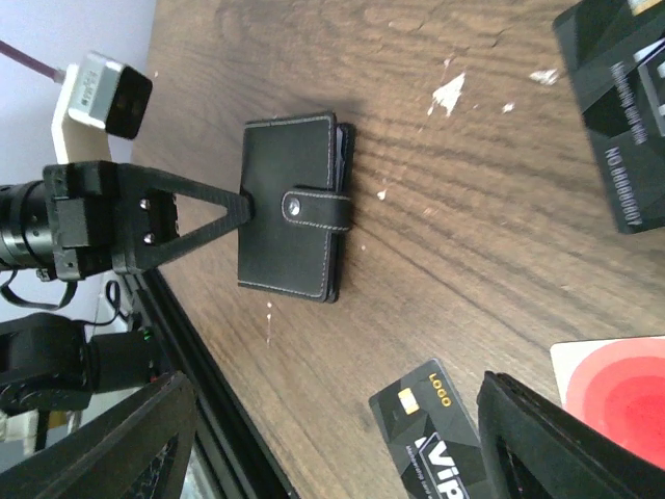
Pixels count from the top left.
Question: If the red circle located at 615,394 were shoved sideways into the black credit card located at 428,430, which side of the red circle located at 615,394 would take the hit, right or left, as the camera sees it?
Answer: left

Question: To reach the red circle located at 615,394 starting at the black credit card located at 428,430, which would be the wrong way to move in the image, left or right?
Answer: left

